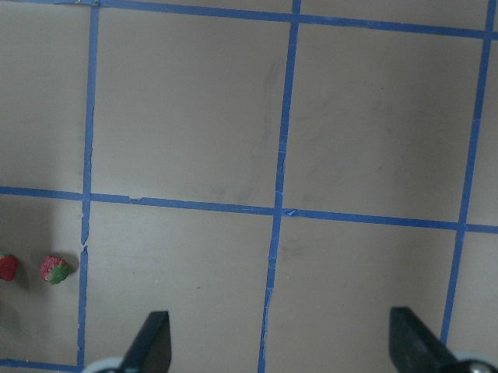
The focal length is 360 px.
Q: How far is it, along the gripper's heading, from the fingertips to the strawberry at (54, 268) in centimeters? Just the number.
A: 27.6
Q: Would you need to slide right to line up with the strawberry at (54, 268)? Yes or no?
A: No
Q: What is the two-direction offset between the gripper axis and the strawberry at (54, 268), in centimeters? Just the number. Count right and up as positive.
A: (-25.6, -7.1)
